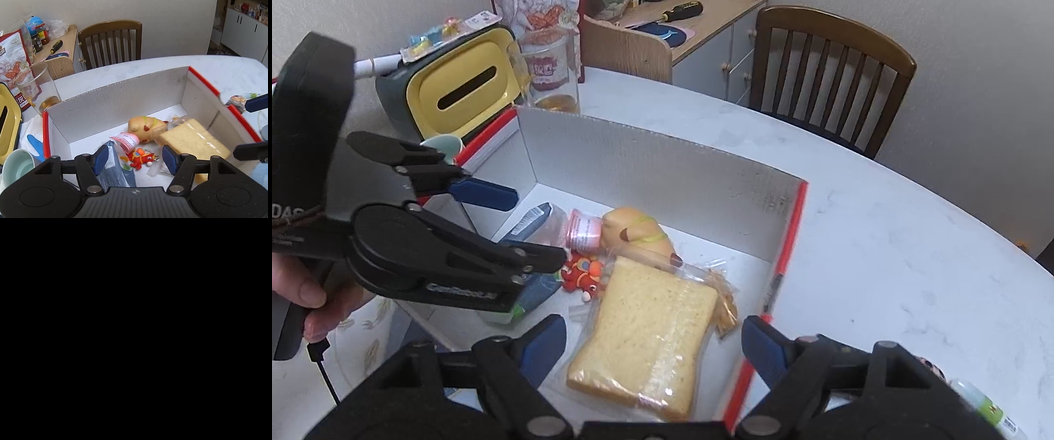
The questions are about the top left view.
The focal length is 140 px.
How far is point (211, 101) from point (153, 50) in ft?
3.513

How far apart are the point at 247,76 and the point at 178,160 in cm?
57.7

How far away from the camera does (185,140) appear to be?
204 millimetres

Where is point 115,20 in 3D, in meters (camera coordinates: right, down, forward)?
(-0.126, -0.616, 0.831)

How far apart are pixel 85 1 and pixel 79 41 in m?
0.300

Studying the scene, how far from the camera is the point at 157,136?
0.229m

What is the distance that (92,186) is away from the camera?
0.059m

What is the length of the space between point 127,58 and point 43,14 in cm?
75.9

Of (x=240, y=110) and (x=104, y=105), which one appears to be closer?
(x=104, y=105)

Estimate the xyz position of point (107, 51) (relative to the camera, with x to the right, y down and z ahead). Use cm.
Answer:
(-19.9, -44.1, 99.1)

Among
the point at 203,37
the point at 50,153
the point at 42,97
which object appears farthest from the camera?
the point at 203,37

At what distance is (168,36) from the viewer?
1.100 metres

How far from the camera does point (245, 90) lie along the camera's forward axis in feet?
1.229

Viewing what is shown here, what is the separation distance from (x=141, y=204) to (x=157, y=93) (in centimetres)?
24.3

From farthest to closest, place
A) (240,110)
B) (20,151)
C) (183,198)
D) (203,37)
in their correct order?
(203,37) > (240,110) > (20,151) > (183,198)

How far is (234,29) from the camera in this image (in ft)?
5.709

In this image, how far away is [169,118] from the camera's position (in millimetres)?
304

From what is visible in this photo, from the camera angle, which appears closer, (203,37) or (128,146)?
(128,146)

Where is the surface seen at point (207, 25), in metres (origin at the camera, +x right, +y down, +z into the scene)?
(0.743, -0.853, 1.092)

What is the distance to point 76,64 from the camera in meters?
0.552

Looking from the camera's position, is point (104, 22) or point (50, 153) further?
point (104, 22)

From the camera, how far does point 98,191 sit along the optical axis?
5.5 centimetres

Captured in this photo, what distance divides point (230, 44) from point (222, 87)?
8.180 feet
